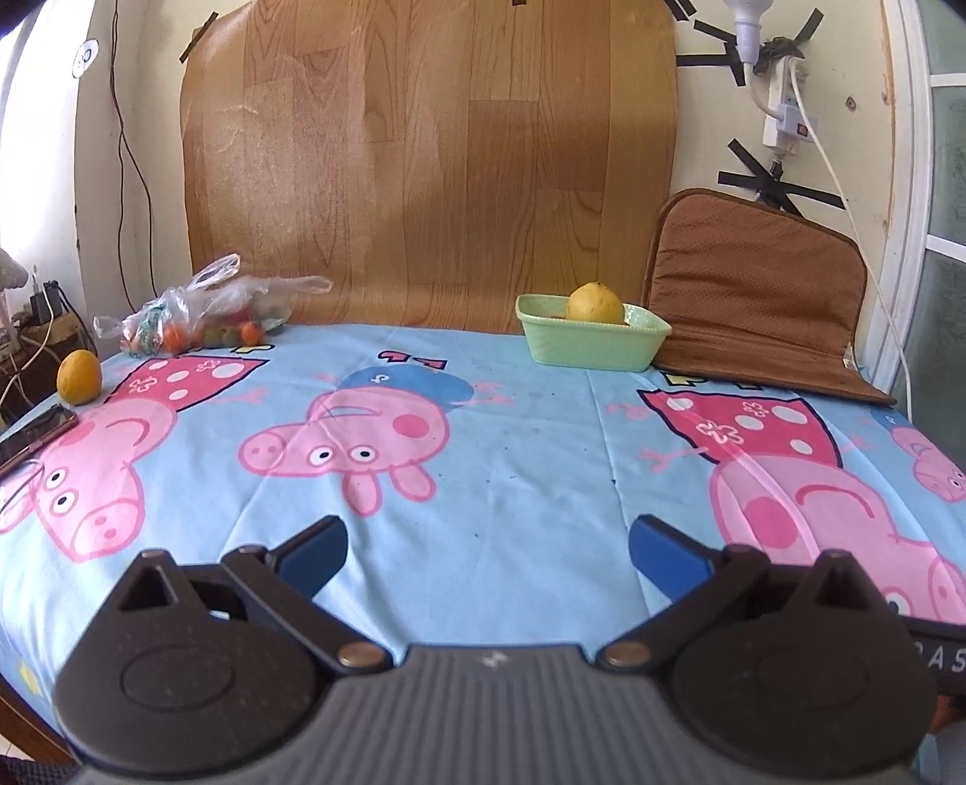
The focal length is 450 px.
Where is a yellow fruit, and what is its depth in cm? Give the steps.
Pixel: (595, 304)
Opposite edges: (568, 300), (623, 305)
Span in the image = √((623 - 568)² + (305 - 300)²) = 55 px
Actual span ≈ 6.0 cm
Depth = focal length × actual span / span in the image = 450 × 6.0 / 55 = 49.1 cm
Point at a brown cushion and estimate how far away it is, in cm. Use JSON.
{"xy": [755, 302], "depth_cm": 55.2}
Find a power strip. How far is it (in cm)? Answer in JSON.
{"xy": [785, 115], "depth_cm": 37.8}
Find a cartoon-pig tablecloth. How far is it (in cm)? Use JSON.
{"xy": [483, 441], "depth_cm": 33.1}
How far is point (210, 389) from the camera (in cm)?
39.1
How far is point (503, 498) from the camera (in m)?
0.27
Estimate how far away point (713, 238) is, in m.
0.52
